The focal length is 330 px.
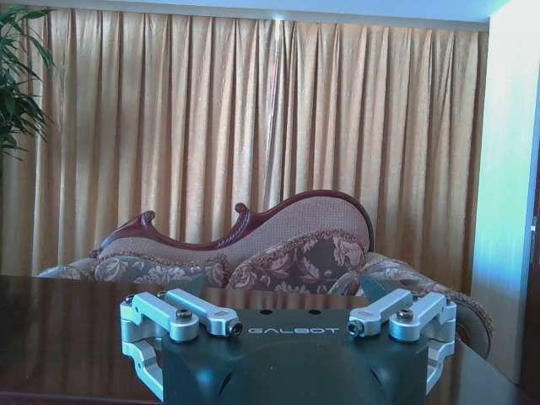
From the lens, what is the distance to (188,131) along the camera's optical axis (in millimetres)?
2520

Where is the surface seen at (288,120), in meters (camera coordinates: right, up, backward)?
(0.166, 0.649, -2.537)

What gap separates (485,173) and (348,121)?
1.000 metres

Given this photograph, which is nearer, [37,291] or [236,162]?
[37,291]

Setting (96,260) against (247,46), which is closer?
(96,260)

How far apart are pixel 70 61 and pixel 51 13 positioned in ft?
1.167

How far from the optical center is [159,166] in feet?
8.295

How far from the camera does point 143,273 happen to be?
5.678ft

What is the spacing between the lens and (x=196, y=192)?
2.523 m

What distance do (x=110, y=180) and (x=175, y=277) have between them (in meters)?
1.215

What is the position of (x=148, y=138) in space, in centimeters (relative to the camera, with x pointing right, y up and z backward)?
(-90.2, 50.6, -252.5)

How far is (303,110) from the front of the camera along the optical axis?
8.343 ft

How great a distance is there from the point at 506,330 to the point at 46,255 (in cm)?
312.7

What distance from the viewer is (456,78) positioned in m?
2.548

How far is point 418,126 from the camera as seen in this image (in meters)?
2.557

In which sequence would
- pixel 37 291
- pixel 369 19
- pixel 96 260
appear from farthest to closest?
1. pixel 369 19
2. pixel 96 260
3. pixel 37 291

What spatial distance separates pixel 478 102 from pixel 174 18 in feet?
7.925

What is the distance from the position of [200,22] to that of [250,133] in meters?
0.929

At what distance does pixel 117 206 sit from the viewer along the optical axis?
100.50 inches

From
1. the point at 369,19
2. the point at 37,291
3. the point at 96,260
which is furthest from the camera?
the point at 369,19

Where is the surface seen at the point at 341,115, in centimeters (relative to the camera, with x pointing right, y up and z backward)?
(58.1, 69.7, -256.3)

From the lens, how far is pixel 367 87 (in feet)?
8.371
